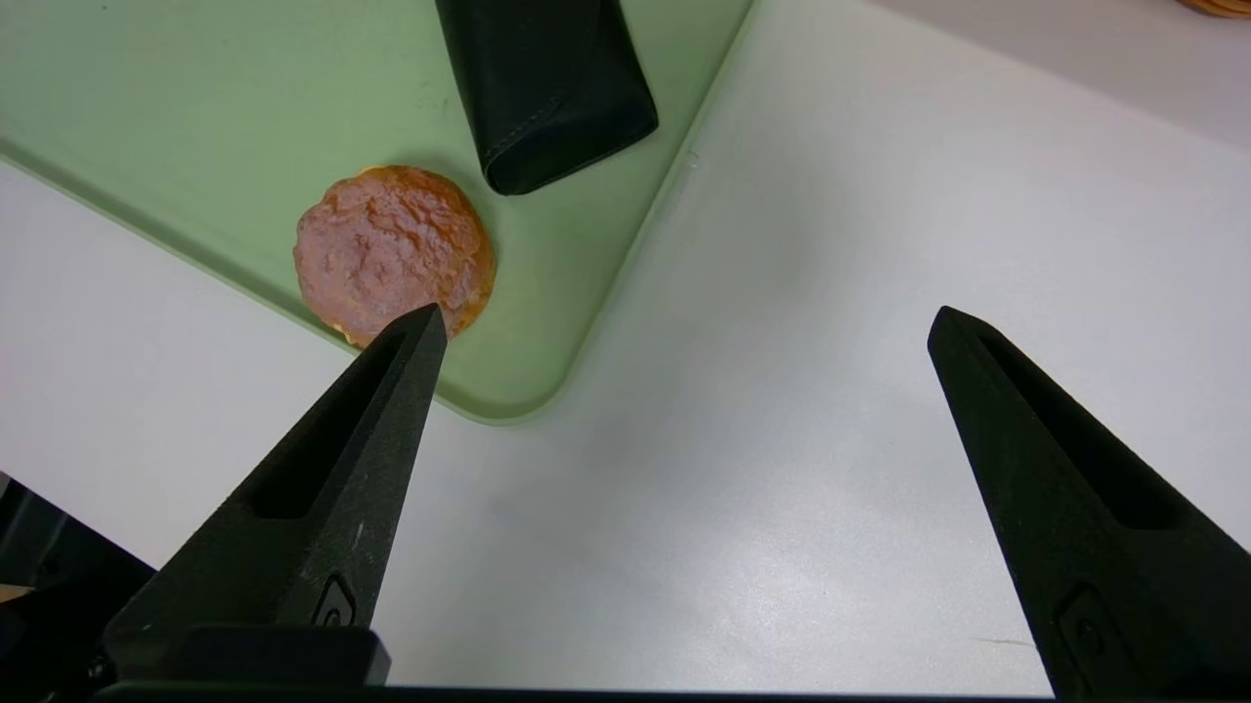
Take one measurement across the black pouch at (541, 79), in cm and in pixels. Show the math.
Actual span ≈ 7.0 cm
Endpoints: (462, 102), (635, 53)
Span in pixels = √((635 − 462)² + (102 − 53)²) = 180 px
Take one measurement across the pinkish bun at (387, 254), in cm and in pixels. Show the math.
Actual span ≈ 7.2 cm
Endpoints: (294, 265), (491, 243)
Span in pixels = √((491 − 294)² + (265 − 243)²) = 198 px
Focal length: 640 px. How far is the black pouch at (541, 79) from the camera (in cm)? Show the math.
Distance = focal length × actual span / span in pixels = 640 × 7.0 / 180 = 24.9 cm
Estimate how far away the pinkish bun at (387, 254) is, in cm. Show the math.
Distance = focal length × actual span / span in pixels = 640 × 7.2 / 198 = 23.3 cm
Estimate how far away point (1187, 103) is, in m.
0.240
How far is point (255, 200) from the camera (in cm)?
29.1
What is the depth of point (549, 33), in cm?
23.7
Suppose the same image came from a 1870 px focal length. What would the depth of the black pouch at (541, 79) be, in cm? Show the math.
Distance = focal length × actual span / span in pixels = 1870 × 7.0 / 180 = 72.7 cm
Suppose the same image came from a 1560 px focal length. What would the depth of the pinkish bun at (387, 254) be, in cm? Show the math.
Distance = focal length × actual span / span in pixels = 1560 × 7.2 / 198 = 56.7 cm
